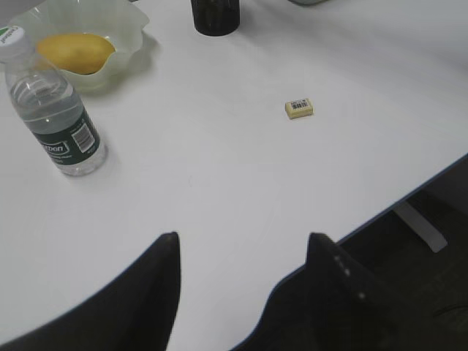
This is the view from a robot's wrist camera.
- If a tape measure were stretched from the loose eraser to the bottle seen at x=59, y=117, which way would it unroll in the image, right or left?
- left
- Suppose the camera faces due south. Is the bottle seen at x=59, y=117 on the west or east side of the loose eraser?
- east
